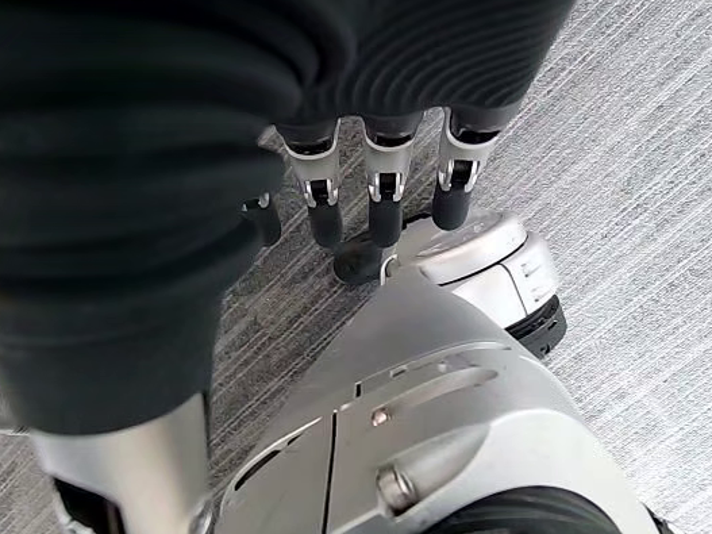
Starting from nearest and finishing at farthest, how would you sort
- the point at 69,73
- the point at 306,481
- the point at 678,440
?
the point at 69,73 → the point at 306,481 → the point at 678,440

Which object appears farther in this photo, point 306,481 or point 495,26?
point 306,481

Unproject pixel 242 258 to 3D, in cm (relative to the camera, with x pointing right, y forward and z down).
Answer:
(-1.9, 7.0, -0.1)

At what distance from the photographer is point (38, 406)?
0.190ft

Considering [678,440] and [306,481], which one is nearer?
[306,481]

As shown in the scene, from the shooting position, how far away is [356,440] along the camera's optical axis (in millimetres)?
141

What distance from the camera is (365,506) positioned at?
0.11 m

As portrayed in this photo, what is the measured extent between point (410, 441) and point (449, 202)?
11.8 cm

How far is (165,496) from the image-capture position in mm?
70

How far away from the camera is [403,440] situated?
0.404 ft

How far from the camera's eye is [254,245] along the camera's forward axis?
0.07 meters

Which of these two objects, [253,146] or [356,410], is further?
[356,410]

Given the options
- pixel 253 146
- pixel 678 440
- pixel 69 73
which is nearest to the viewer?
pixel 69 73

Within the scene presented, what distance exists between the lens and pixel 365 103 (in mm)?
101

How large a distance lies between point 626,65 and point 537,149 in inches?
5.50

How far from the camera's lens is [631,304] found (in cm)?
58.4

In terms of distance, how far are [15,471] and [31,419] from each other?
0.83 m

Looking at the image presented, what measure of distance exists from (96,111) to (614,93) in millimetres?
639

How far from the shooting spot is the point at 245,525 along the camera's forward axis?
5.52 inches

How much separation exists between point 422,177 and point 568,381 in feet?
1.19

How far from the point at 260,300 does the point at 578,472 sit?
54.7 centimetres

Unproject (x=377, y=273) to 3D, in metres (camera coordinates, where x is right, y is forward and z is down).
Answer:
(0.028, 0.542, 0.009)

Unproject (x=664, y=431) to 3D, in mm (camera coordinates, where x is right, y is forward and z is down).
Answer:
(450, 612, 241)
